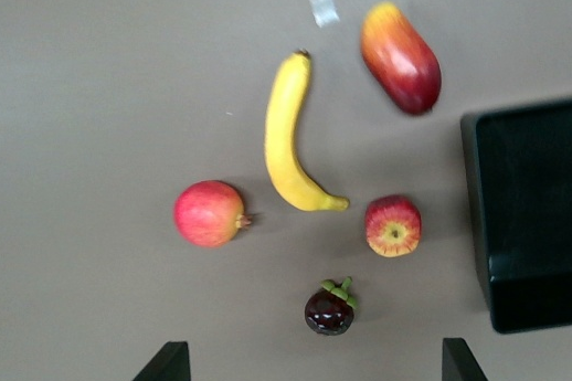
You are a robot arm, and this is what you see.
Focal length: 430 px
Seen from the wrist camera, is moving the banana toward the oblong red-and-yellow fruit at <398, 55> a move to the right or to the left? Right
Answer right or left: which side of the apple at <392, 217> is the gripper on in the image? Left
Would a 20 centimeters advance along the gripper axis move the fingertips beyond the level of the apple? Nope
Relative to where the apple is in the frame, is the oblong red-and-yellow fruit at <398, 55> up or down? Up
